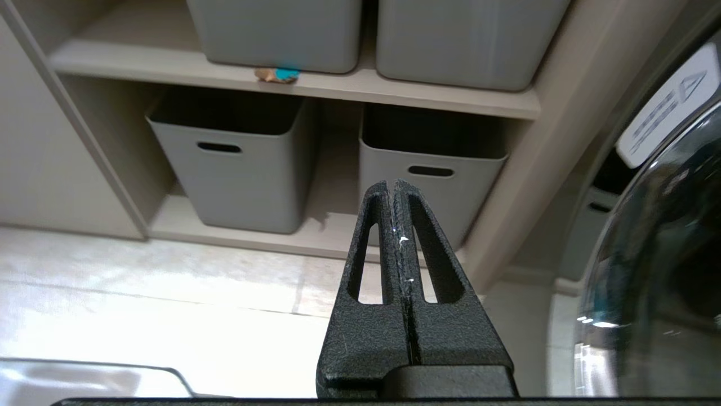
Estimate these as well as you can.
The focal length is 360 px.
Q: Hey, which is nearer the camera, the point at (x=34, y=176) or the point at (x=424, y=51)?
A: the point at (x=424, y=51)
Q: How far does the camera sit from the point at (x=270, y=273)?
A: 83.2 centimetres
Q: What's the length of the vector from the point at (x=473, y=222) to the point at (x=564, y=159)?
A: 28.8 centimetres
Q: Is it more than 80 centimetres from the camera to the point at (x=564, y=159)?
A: no
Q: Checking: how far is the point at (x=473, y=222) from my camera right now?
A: 78.3 centimetres
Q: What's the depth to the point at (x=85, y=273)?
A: 79.4 centimetres
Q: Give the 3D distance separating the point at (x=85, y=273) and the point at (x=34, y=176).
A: 22.8 centimetres
